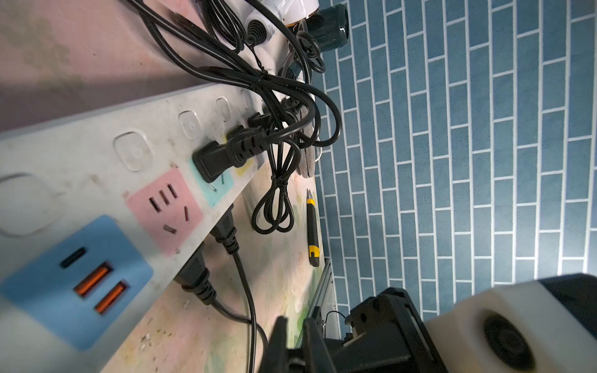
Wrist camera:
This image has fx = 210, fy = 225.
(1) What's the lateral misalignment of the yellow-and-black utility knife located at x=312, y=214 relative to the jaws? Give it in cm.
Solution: Right 4.5 cm.
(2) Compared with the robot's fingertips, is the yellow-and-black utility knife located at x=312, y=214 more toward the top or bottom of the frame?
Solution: Top.
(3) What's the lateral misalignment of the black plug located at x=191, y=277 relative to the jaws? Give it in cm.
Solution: Left 6.3 cm.
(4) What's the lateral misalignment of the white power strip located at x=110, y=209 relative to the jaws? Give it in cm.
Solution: Left 7.2 cm.
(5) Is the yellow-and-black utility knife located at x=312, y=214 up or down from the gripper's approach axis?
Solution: Down.
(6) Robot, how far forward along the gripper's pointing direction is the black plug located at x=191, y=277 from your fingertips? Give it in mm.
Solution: 34 mm.
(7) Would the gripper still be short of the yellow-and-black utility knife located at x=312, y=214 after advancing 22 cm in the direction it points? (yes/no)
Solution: Yes.
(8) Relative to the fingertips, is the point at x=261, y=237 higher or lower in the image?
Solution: Higher.
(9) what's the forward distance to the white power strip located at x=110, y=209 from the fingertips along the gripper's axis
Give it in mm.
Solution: 11 mm.
